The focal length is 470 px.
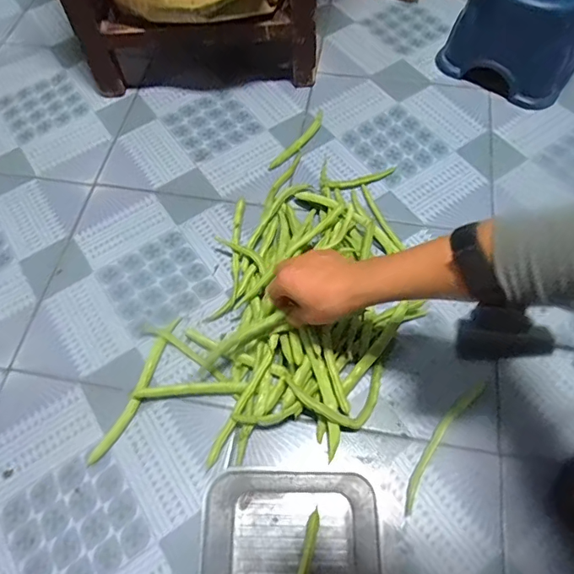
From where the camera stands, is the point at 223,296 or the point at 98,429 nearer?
the point at 98,429

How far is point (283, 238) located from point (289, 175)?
0.118m

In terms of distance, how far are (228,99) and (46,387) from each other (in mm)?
541

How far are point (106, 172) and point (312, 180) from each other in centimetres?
32.6

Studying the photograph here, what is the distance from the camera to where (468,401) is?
21.90 inches

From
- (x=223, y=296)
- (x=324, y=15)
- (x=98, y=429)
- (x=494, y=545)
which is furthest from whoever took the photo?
(x=324, y=15)

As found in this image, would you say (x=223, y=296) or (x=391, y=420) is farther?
(x=223, y=296)

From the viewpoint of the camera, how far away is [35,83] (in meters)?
0.833

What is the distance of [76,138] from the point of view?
0.771m

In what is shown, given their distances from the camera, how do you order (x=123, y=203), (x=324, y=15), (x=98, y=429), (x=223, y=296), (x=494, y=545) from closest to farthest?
1. (x=494, y=545)
2. (x=98, y=429)
3. (x=223, y=296)
4. (x=123, y=203)
5. (x=324, y=15)

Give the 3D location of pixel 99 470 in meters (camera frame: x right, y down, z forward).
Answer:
(-0.215, 0.210, 0.533)

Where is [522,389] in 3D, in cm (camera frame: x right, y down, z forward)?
(28.6, 12.5, 56.5)

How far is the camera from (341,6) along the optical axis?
2.951ft

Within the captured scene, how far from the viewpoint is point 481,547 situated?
490mm

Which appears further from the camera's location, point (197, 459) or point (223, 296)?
point (223, 296)

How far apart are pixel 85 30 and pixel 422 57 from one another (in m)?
0.566

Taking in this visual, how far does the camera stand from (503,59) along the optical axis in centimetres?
74.2

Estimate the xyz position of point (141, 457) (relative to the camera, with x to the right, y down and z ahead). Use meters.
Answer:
(-0.168, 0.197, 0.538)

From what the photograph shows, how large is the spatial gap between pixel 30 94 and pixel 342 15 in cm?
59.1

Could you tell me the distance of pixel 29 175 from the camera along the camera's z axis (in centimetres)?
73.5

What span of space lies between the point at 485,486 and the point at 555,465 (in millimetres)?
84

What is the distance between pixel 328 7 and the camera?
88.6 centimetres

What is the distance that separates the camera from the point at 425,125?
76.5cm
